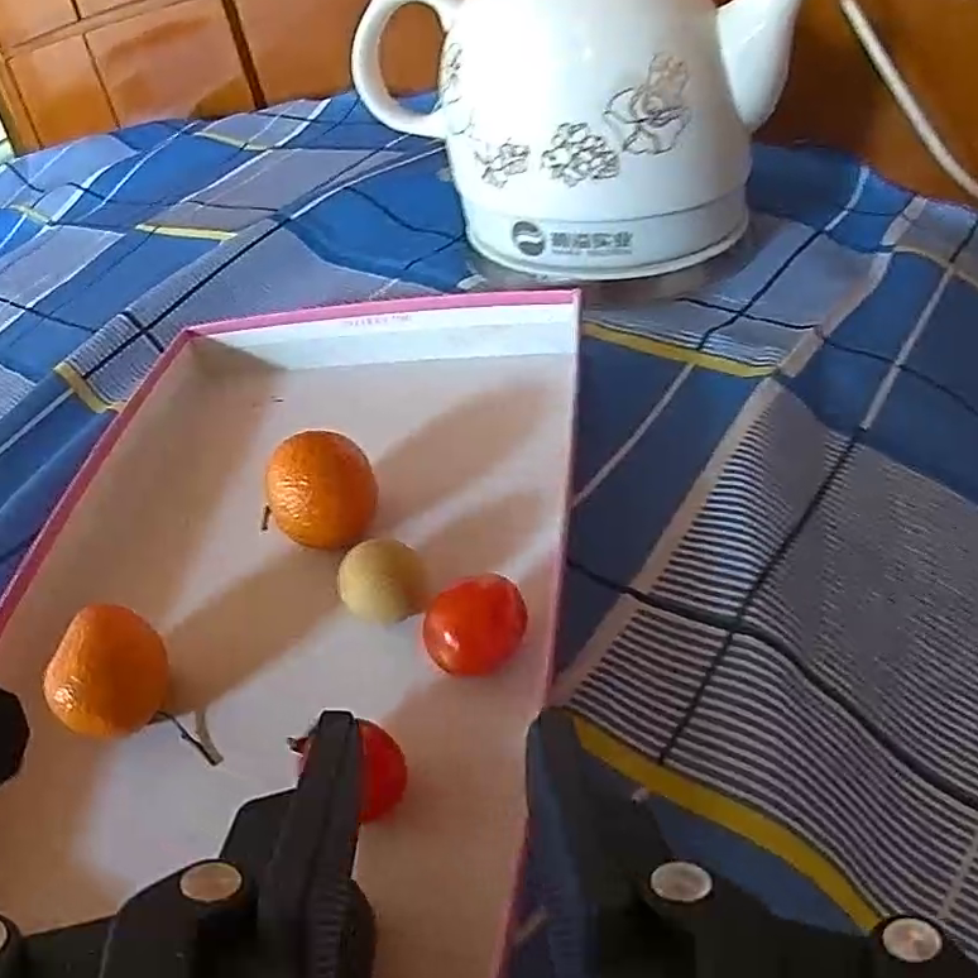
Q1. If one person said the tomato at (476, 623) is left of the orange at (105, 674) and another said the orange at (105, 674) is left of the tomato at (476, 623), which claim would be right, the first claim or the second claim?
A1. the second claim

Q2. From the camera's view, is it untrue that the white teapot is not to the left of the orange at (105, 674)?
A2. no

